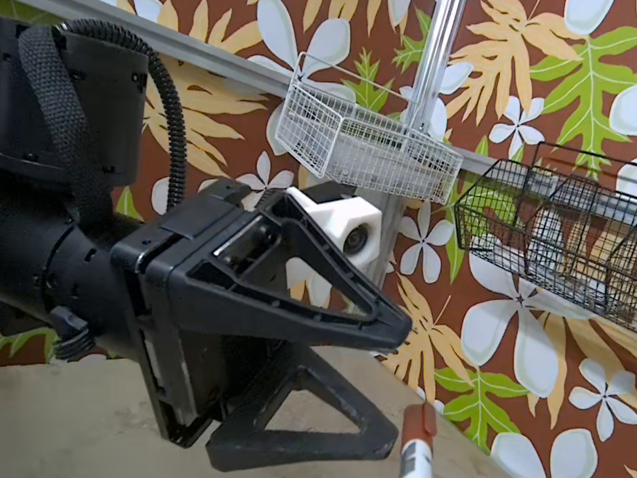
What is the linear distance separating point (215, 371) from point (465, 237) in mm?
652

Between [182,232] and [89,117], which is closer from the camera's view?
[182,232]

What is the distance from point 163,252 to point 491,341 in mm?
678

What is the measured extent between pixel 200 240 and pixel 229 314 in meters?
0.031

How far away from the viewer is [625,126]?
0.599 m

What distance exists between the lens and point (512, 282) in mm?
734

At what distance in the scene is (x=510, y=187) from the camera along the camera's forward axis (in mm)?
722

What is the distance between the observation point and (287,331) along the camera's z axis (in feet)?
0.572

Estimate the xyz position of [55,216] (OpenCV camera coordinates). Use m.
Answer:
(-0.113, -0.009, 0.241)

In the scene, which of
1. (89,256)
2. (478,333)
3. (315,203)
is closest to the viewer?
(89,256)

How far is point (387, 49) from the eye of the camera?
84.8 cm

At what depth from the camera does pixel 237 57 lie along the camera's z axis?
27.83 inches

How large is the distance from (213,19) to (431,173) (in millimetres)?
371

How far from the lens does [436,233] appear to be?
87.5 cm

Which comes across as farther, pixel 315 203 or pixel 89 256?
pixel 315 203

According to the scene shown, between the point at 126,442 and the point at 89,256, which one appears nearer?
the point at 89,256

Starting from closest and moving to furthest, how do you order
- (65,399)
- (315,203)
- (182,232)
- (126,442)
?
(182,232)
(315,203)
(126,442)
(65,399)

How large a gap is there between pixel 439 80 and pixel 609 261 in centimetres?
46.6

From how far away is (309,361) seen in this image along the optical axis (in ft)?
0.803

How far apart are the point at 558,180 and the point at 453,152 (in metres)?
0.194

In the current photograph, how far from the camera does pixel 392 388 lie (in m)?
0.833

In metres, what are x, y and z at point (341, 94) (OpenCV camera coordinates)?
(0.044, -0.224, 0.829)

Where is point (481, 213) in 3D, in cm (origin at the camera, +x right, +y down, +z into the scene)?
(26.3, -3.7, 75.5)
